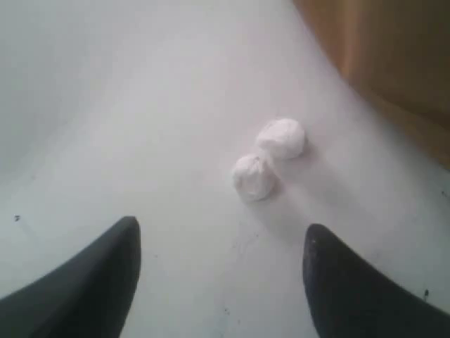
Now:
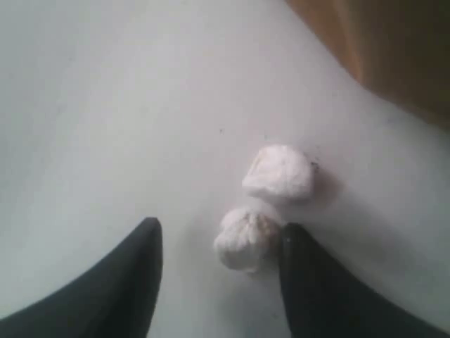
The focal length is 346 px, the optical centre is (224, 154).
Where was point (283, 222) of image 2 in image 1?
[277, 174]
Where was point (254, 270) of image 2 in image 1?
[252, 198]
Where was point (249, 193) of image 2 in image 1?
[260, 145]
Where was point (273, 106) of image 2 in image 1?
[286, 95]
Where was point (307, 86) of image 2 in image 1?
[310, 87]
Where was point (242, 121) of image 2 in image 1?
[263, 101]
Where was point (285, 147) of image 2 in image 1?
[289, 119]
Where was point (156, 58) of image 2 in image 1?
[213, 49]
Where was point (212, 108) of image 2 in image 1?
[244, 89]
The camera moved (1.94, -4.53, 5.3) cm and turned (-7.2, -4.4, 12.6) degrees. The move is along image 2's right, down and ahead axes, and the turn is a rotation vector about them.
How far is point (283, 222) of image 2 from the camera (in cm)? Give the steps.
Match in image 1: (277, 174)
Lens distortion: small
With the camera's turn undone = (277, 174) rotated by (7.2, 4.4, -12.6) degrees = (303, 116)
Disparity in y = 116 - 222 = -106 px
Pixels from centre = 116 - 154 = -38 px
Depth = (focal length * move down - pixels from centre * move ahead) / disparity = (346 * (-4.53) - (-38) * 5.3) / (-106) = (-1567.38 - (-201.4)) / (-106) = -1365.98 / (-106) = 12.9 cm
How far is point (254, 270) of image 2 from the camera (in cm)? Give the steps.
Match in image 1: (252, 198)
Lens distortion: small
With the camera's turn undone = (252, 198) rotated by (7.2, 4.4, -12.6) degrees = (283, 145)
Disparity in y = 145 - 270 = -125 px
Pixels from centre = 145 - 154 = -9 px
Depth = (focal length * move down - pixels from centre * move ahead) / disparity = (346 * (-4.53) - (-9) * 5.3) / (-125) = (-1567.38 - (-47.7)) / (-125) = -1519.68 / (-125) = 12.2 cm
